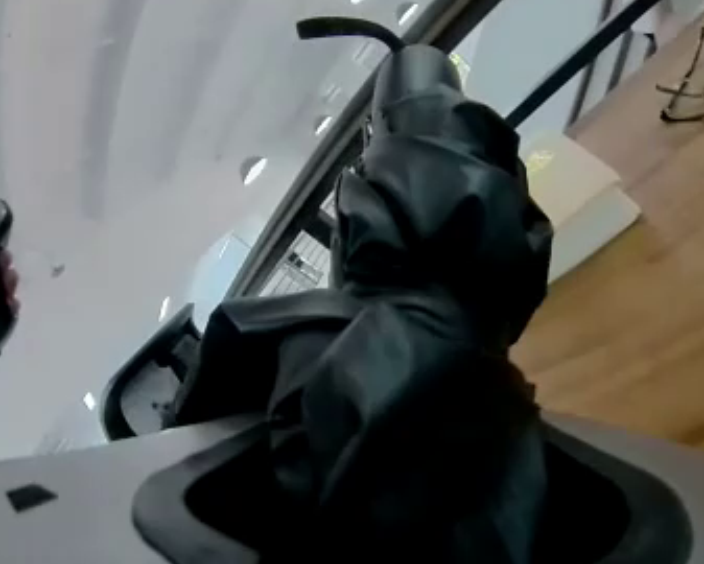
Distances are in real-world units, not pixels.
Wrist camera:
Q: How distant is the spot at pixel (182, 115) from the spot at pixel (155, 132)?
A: approximately 0.46 m
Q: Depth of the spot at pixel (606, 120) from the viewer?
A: approximately 0.30 m
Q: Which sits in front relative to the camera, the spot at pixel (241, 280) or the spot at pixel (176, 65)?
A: the spot at pixel (241, 280)
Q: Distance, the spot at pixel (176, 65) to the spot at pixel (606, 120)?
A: approximately 4.45 m
